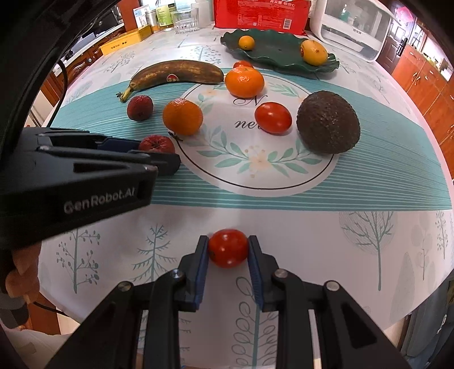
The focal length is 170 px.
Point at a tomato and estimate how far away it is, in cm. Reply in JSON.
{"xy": [227, 246], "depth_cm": 10.4}
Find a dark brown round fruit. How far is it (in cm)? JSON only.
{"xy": [327, 121], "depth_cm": 11.8}
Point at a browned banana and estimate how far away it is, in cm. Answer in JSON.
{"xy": [172, 71], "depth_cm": 18.6}
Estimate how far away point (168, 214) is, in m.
0.139
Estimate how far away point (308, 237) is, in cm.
13.0
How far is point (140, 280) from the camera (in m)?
0.118
